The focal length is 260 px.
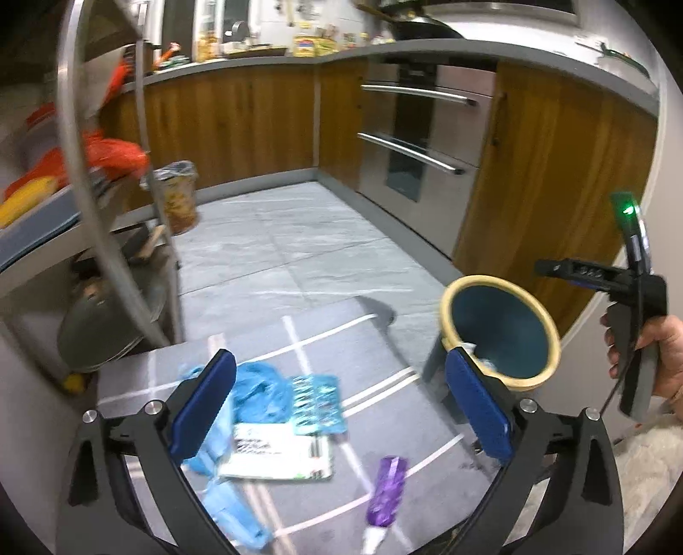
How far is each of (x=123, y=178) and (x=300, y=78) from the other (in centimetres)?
118.7

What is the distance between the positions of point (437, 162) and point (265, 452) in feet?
2.537

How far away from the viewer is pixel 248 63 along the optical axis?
3.000ft

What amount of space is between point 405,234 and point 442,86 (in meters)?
0.567

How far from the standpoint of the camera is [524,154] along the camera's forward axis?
455mm

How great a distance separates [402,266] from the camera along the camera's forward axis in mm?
949

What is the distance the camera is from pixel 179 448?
0.178ft

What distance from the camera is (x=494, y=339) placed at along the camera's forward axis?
53.3cm

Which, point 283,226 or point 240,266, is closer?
point 240,266

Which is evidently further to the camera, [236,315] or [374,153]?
[374,153]

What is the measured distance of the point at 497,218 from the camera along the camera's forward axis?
1.953 ft

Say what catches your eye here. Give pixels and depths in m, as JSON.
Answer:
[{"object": "white printed card", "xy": [277, 454], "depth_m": 0.247}, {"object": "blue plastic bag", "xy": [260, 390], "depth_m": 0.322}, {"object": "purple tube", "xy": [386, 491], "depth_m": 0.212}, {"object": "blue blister pack", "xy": [318, 403], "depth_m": 0.304}, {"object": "grey checked tabletop", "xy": [371, 341], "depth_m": 0.402}]

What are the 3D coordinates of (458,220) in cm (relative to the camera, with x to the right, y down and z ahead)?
(36.1, -18.0, 72.3)

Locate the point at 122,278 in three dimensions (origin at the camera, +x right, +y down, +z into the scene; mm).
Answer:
(-323, -2, 293)

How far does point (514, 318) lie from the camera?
478 millimetres

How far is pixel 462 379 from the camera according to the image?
90 millimetres

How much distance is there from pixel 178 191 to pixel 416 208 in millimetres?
992

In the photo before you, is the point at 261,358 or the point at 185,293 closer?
the point at 261,358
